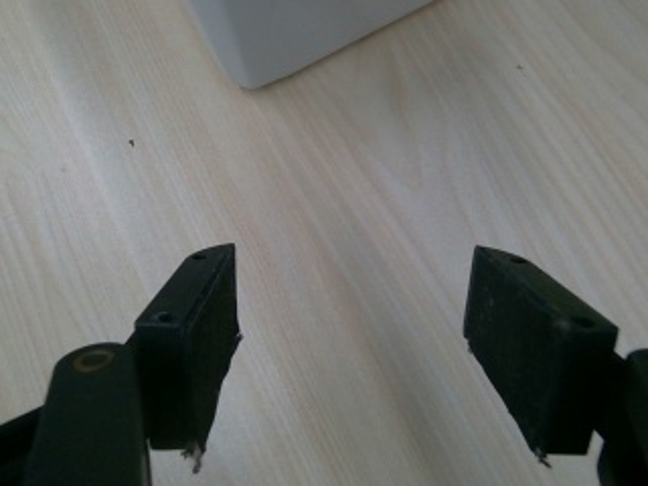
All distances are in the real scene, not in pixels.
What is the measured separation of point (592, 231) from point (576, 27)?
100mm

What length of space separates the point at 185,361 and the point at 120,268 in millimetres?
146

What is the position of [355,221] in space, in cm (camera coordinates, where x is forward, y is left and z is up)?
(20.2, -1.4, 1.0)

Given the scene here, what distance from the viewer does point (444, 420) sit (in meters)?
0.192

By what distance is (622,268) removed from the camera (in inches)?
7.94

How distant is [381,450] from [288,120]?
0.154 meters

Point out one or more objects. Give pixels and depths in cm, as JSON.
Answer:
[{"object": "bin", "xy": [286, 35], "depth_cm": 17.2}]

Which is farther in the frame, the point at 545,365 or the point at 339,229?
the point at 339,229

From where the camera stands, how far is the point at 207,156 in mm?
204

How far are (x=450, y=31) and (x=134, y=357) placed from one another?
8.28 inches

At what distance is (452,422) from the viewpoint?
19.2 cm

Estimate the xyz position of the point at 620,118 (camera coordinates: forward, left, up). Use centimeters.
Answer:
(21.1, -14.0, 5.9)

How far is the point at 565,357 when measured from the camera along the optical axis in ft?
0.231

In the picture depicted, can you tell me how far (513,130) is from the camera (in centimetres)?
20.9

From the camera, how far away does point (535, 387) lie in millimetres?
77

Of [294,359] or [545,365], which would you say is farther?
[294,359]

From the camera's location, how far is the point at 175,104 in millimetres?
207
